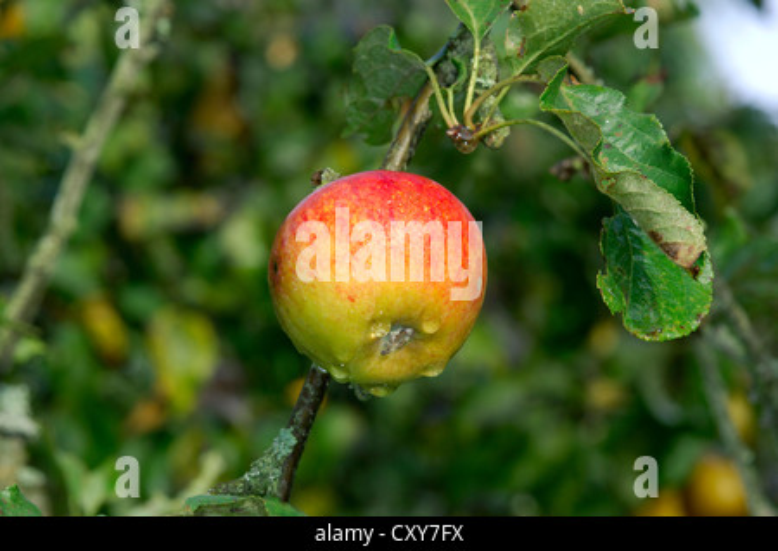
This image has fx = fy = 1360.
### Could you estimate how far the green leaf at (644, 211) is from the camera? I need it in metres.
0.427m.

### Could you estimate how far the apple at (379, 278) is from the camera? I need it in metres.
0.428m.

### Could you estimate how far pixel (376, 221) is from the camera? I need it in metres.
0.427m.

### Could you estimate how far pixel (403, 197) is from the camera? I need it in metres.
0.433m.

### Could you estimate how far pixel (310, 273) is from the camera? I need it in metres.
0.431m.

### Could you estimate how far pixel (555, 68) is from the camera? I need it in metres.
0.448m.

